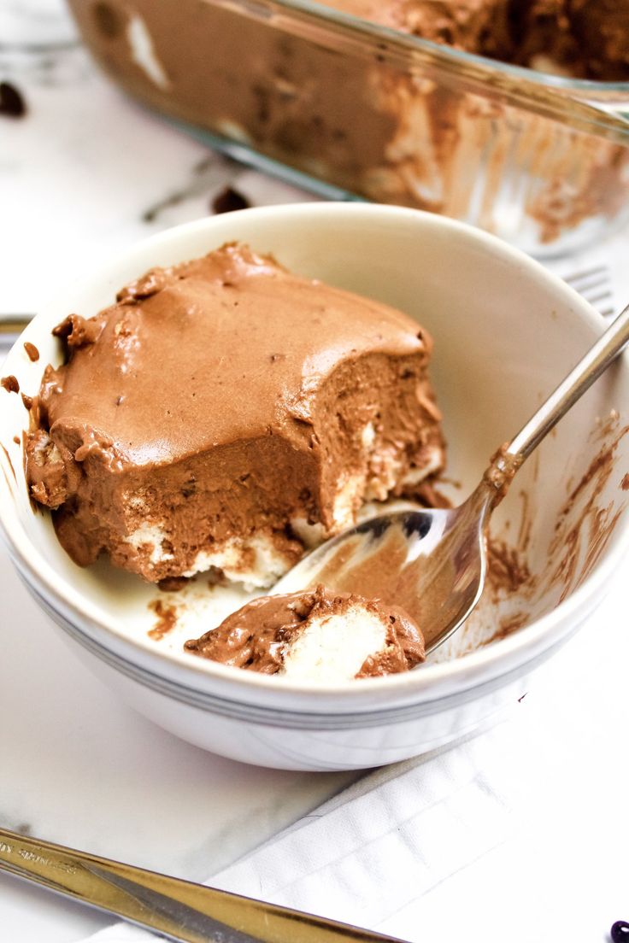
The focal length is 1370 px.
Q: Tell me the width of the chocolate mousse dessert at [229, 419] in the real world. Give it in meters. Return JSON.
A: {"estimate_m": 0.083}
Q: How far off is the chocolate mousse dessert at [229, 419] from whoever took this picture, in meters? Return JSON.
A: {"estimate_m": 0.266}
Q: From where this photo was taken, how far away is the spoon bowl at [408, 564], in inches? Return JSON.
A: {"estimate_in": 11.0}
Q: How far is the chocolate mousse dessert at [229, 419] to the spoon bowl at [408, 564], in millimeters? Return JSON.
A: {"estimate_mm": 47}
